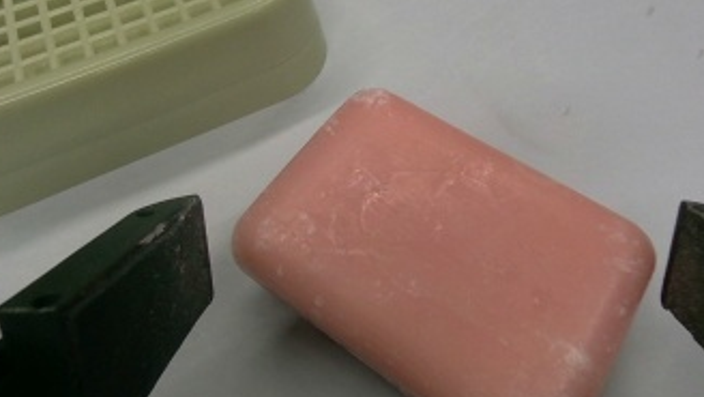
Relative to the camera, point column 320, row 99 is deeper than point column 247, row 35 by 2 cm.
The distance from the camera to point column 213, row 164 is 14 cm.
Point column 400, row 74 has a depth from the camera of 15 cm.
From point column 400, row 74 to point column 245, row 265 it is 8 cm.
Relative to point column 116, row 237, point column 245, row 265 is further back by 2 cm.
